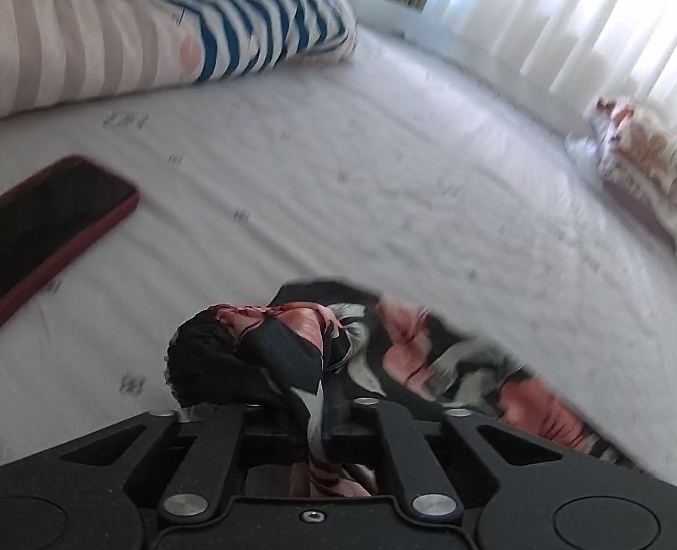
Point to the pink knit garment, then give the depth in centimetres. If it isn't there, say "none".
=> none
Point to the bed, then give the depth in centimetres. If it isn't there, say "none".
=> (372, 194), 44.5 cm
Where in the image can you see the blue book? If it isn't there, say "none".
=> none
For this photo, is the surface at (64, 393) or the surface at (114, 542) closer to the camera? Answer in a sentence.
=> Between the surface at (64, 393) and the surface at (114, 542), the one closer to the camera is the surface at (114, 542).
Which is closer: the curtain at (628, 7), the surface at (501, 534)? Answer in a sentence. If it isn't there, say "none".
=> Of the curtain at (628, 7) and the surface at (501, 534), the lower depth value goes to the surface at (501, 534).
